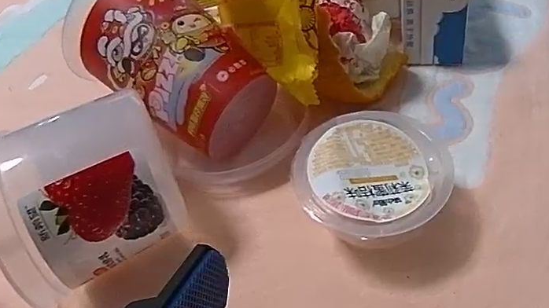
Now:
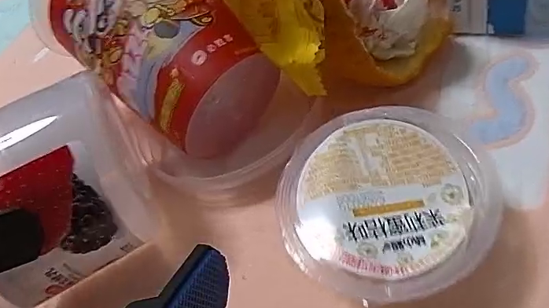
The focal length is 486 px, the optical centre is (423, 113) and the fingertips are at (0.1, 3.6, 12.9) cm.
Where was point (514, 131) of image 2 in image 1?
[458, 133]
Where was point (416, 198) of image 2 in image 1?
[392, 174]
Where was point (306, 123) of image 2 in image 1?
[302, 126]
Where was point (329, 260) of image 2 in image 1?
[336, 211]
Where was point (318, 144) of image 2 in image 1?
[319, 137]
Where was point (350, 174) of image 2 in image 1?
[344, 157]
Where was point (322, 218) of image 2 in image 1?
[328, 184]
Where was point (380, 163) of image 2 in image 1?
[364, 150]
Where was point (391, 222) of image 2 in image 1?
[376, 188]
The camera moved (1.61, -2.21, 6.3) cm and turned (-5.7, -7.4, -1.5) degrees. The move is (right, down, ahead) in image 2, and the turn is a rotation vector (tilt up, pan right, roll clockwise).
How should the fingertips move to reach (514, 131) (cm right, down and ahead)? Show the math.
Same point in image 1: (458, 133)
Lens distortion: small
Without the rotation = (458, 133) rotated by (5.7, 7.4, 1.5) degrees = (522, 86)
Parallax in y = 86 − 131 = -45 px
Pixels from centre = 86 − 113 = -27 px
Depth = (focal length × move down − pixels from centre × move ahead) ÷ parallax = (486 × (-2.21) − (-27) × 6.3) ÷ (-45) = (-1074.06 − (-170.1)) ÷ (-45) = -903.96 ÷ (-45) = 20.1 cm
Right of the camera = (x − centre x) × depth ÷ focal length = (514 − 423) × 20.1 ÷ 486 = 3.8 cm
Down from the camera = (y − centre y) × depth ÷ focal length = (131 − 113) × 20.1 ÷ 486 = 0.7 cm
Offset = (right, down, depth) − fingertips = (3.8, 0.7, 20.1) − (0.1, 3.6, 12.9) = (3.7, -2.9, 7.2) cm
If I closed now, would that point be between the fingertips? no
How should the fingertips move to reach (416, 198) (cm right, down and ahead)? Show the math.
Same point in image 1: (392, 174)
Lens distortion: small
Without the rotation = (392, 174) rotated by (5.7, 7.4, 1.5) degrees = (454, 125)
Parallax in y = 125 − 198 = -73 px
Pixels from centre = 125 − 113 = 12 px
Depth = (focal length × move down − pixels from centre × move ahead) ÷ parallax = (486 × (-2.21) − 12 × 6.3) ÷ (-73) = (-1074.06 − 75.6) ÷ (-73) = -1149.66 ÷ (-73) = 15.7 cm
Right of the camera = (x − centre x) × depth ÷ focal length = (416 − 423) × 15.7 ÷ 486 = -0.2 cm
Down from the camera = (y − centre y) × depth ÷ focal length = (198 − 113) × 15.7 ÷ 486 = 2.7 cm
Offset = (right, down, depth) − fingertips = (-0.2, 2.7, 15.7) − (0.1, 3.6, 12.9) = (-0.3, -0.9, 2.8) cm
If I closed now, would that point be between the fingertips? no
